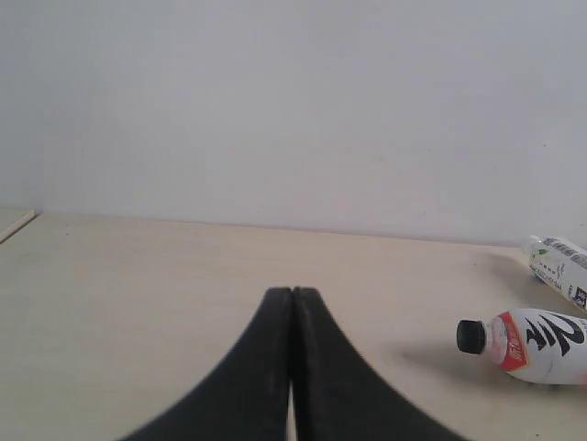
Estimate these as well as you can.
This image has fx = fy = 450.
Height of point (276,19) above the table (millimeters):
309
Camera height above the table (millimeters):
308
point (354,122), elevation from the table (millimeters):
181
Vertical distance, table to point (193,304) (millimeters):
0
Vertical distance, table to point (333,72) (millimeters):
248
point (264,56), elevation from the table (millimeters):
263
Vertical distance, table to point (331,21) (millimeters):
311
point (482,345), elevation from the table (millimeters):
41
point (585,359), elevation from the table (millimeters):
54
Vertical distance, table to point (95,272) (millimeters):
0
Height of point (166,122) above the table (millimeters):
161
